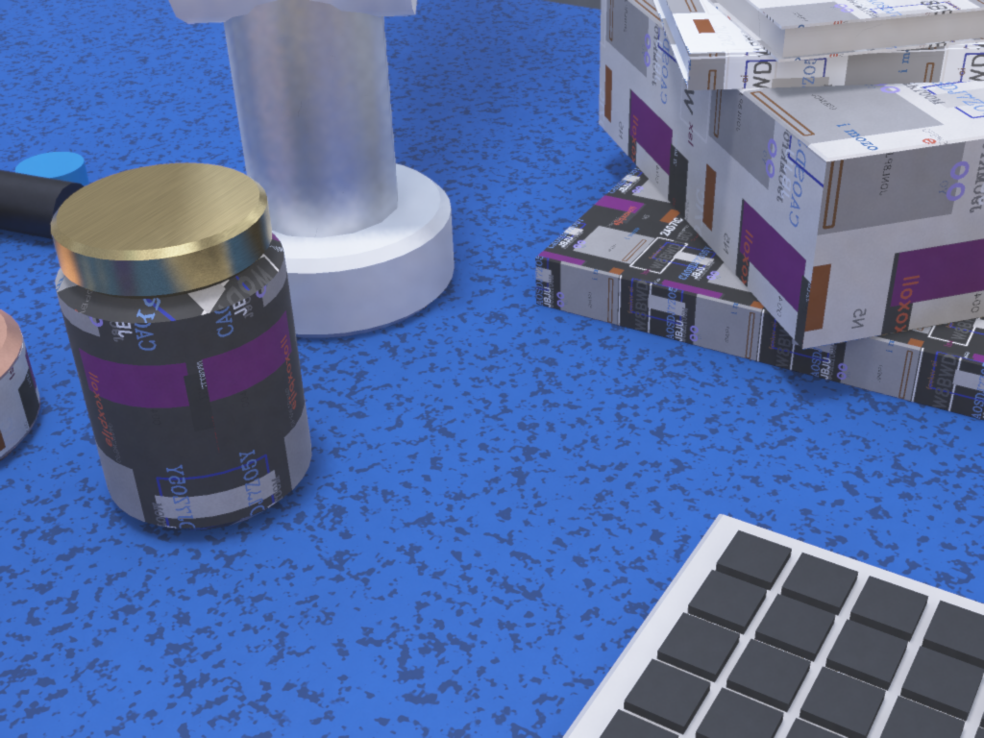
Is distance camera to the jar located at (x=184, y=342) smaller than 50 centimeters? Yes or no?

Yes

The spot at (x=877, y=528) from the jar located at (x=184, y=342), distance in centimetres? Roughly is fine. Tell me briefly.

21 centimeters

Need depth of the spot at (x=441, y=413) from the camera. Give it in centimetres. Roughly is fine. Tell me briefly.

Approximately 43 centimeters.

